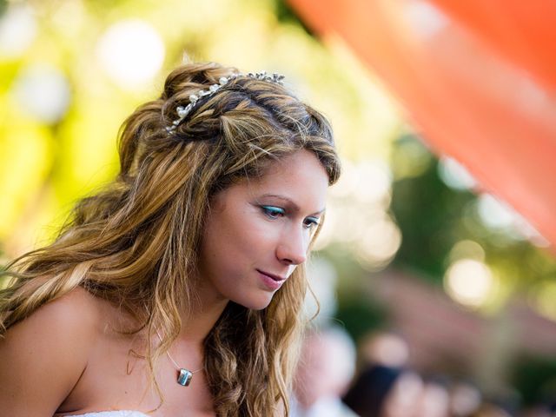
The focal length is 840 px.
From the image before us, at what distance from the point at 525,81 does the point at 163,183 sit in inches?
48.5

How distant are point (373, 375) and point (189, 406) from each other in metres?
3.75

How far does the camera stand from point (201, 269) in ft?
8.48

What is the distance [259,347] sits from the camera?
2.88 m

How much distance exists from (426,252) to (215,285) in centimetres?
2539

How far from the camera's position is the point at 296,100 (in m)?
2.66

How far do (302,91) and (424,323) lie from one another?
2202 cm

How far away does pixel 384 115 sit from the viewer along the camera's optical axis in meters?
14.4

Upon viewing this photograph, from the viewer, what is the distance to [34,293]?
2.34 meters

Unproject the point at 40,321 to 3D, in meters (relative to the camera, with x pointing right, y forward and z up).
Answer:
(-0.66, 2.33, -0.31)

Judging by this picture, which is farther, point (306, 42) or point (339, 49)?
point (306, 42)

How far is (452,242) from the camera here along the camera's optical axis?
27.4m

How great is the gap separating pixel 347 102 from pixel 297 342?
10.5 m

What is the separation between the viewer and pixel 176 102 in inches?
107

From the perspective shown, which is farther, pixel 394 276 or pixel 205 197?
pixel 394 276

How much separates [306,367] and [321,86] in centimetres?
807

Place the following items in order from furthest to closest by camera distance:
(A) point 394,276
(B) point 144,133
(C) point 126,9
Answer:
(A) point 394,276 > (C) point 126,9 > (B) point 144,133

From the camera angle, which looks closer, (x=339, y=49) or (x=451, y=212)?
(x=339, y=49)

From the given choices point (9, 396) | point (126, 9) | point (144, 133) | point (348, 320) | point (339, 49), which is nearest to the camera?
point (9, 396)

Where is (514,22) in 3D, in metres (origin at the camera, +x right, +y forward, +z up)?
(0.68, 2.42, 0.54)

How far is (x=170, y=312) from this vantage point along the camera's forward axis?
2529 millimetres

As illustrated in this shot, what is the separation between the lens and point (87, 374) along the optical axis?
240cm

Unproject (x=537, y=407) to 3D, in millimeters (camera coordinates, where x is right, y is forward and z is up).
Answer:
(2320, 7512, -1783)
